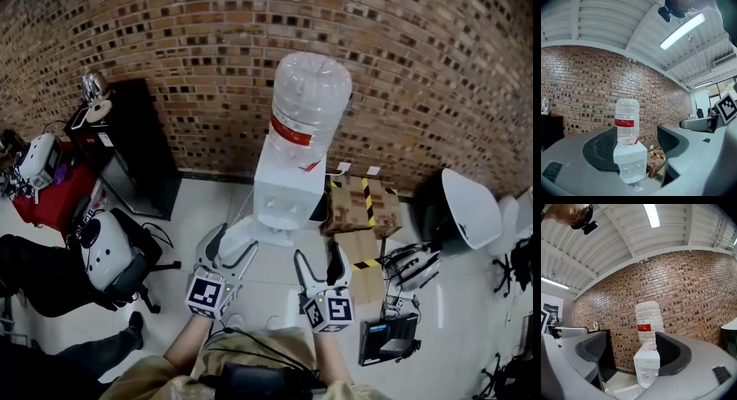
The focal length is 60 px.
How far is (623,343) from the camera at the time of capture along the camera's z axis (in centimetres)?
91.4

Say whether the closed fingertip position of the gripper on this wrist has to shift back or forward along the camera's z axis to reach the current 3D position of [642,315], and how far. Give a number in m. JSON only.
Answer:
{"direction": "forward", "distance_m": 0.373}

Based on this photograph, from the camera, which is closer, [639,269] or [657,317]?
[657,317]

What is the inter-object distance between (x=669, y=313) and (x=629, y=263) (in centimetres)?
143.7

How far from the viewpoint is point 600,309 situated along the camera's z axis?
124.7cm

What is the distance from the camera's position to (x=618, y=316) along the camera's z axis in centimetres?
106.6

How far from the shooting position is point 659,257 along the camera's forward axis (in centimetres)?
112.7

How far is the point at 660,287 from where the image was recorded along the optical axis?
978mm

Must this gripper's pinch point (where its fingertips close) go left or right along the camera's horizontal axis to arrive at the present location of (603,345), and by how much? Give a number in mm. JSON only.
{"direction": "left", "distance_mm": 29}

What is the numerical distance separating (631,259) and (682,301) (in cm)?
152.2

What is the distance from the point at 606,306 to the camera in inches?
47.63

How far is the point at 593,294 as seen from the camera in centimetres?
146.4

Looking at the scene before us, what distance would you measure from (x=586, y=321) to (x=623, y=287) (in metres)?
1.638

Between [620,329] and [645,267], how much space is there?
136.1cm

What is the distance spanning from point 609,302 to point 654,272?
114.2 centimetres

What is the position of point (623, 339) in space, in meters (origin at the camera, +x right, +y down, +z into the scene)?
(-0.267, 0.706, 0.931)

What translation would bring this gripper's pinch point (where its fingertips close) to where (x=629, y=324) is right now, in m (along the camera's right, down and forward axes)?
(-0.142, 0.353, 0.872)

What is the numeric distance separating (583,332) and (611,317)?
3.448 ft

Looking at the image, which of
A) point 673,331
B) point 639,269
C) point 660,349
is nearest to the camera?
point 660,349

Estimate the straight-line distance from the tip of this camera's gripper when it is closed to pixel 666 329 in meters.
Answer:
0.916

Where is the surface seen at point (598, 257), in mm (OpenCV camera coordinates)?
(-1107, -1289, 1151)

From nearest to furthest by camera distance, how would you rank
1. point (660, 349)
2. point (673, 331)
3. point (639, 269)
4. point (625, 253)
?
point (660, 349) < point (673, 331) < point (639, 269) < point (625, 253)

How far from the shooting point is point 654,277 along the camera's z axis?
3.449ft

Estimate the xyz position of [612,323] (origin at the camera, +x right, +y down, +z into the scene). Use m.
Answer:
(-0.545, 0.444, 1.069)

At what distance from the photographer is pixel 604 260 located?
1.334 metres

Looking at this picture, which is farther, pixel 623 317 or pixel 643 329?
pixel 623 317

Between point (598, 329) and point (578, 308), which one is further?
point (578, 308)
